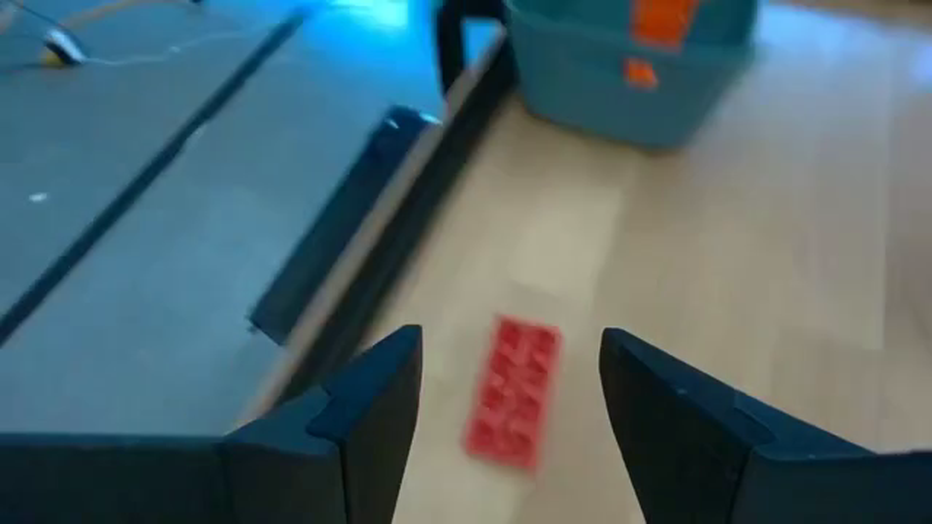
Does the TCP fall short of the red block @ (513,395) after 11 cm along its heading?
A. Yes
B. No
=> B.
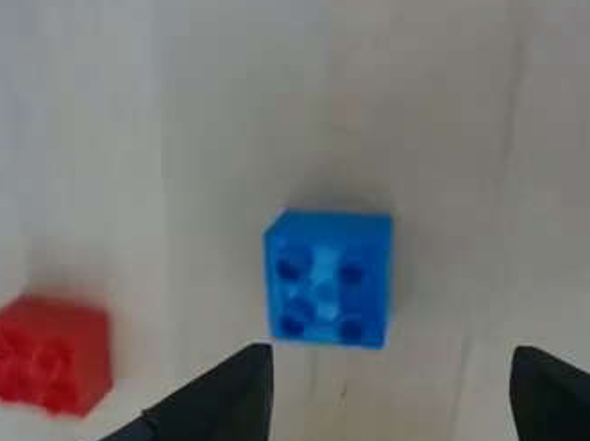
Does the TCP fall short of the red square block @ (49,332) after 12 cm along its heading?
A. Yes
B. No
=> B.
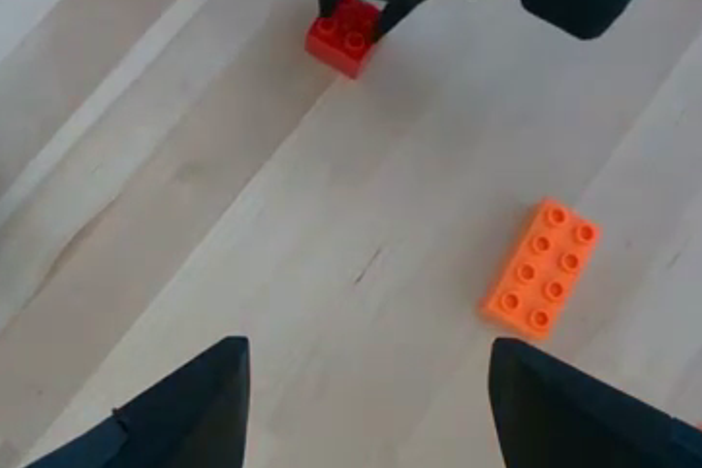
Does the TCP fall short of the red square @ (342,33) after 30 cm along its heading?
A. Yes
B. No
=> B.
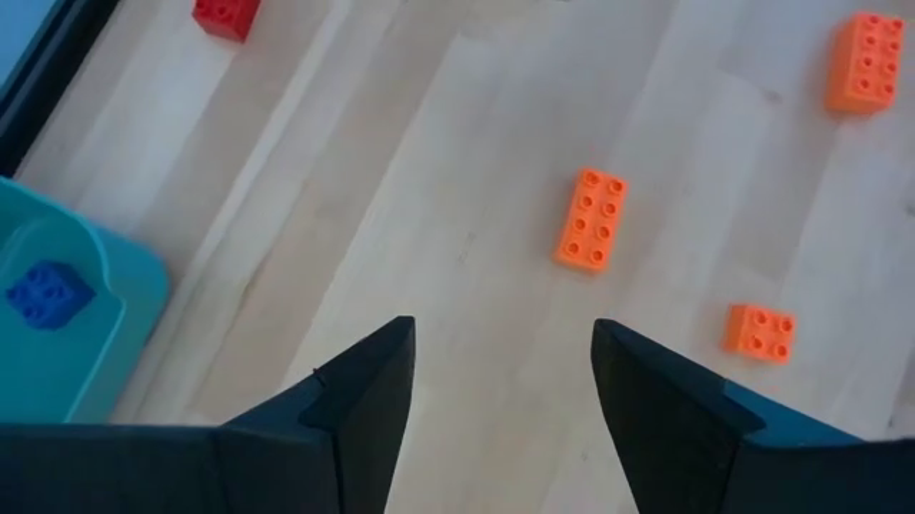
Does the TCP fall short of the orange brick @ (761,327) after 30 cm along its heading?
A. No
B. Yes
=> A.
